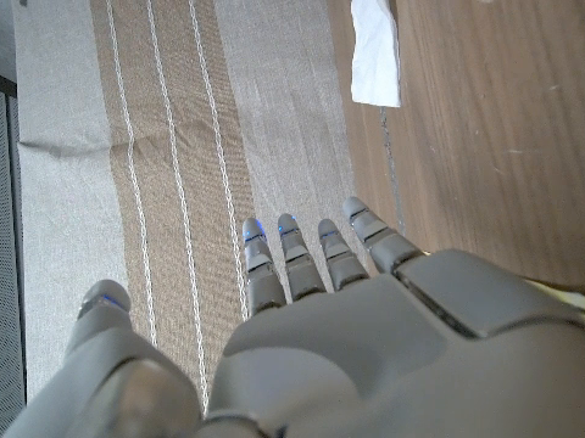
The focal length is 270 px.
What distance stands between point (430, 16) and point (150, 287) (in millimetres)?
637

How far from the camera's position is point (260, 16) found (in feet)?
2.069

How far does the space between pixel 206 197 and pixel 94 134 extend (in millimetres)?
336

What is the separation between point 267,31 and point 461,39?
57.7 cm

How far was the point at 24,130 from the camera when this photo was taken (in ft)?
2.175

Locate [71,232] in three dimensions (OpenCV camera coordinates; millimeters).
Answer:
(-542, 32, 622)

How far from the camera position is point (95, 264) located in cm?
60.9

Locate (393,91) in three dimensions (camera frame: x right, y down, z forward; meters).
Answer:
(0.094, -0.111, 0.268)

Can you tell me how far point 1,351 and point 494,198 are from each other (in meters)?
1.679

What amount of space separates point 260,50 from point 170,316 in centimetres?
59.2

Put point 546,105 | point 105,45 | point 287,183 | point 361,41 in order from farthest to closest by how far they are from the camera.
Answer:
point 105,45, point 287,183, point 361,41, point 546,105

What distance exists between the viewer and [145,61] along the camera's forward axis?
64.7 cm

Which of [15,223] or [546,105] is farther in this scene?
[15,223]

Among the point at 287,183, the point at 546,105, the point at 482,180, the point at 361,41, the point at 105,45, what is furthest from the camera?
the point at 105,45

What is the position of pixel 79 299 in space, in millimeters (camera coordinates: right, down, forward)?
(-506, 177, 603)

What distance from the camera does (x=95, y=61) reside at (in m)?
0.661

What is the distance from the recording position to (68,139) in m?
0.647

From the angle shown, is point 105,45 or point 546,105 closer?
point 546,105

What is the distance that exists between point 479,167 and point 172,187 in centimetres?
59.0

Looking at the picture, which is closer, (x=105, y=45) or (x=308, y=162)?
(x=308, y=162)

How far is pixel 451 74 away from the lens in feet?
0.569

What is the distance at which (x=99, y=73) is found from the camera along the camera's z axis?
0.656m

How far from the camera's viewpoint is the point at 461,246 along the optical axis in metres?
0.191
